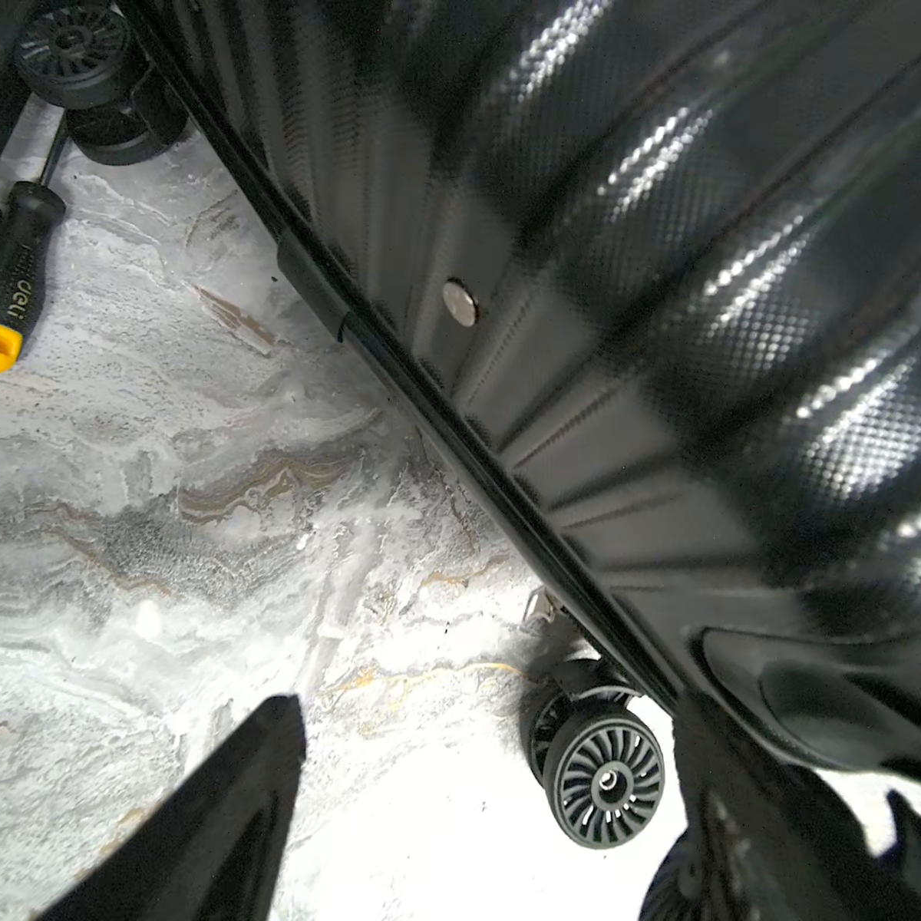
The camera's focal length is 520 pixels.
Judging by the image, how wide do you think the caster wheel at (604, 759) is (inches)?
2 inches.
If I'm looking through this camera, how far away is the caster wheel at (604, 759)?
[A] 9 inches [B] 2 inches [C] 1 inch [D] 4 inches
A
